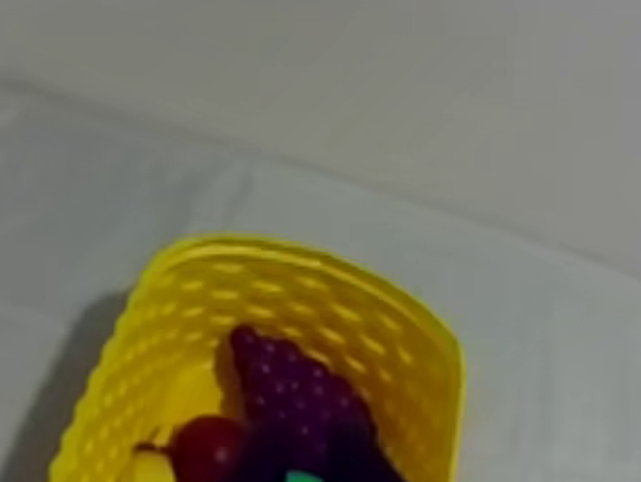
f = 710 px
Along the viewing direction, how far away is the spot at pixel 594,306?

631 mm

What's the distance between the small red fruit located at 204,453 and the spot at pixel 594,306?

401 mm

Distance of the spot at pixel 147,138 from the lens?

639 mm

I'm trying to figure out if the small red fruit located at 204,453 or the spot at pixel 239,52 is closer to the camera. Which?

the small red fruit located at 204,453

Estimate how far from the lens the spot at pixel 630,190 is.

613 mm

Need to know the nearer one: the spot at pixel 202,6 or the spot at pixel 134,471.

the spot at pixel 134,471

Estimate how far from the lens the spot at pixel 346,28 is.

565 mm

The spot at pixel 346,28 and the spot at pixel 134,471: distance?

377 mm

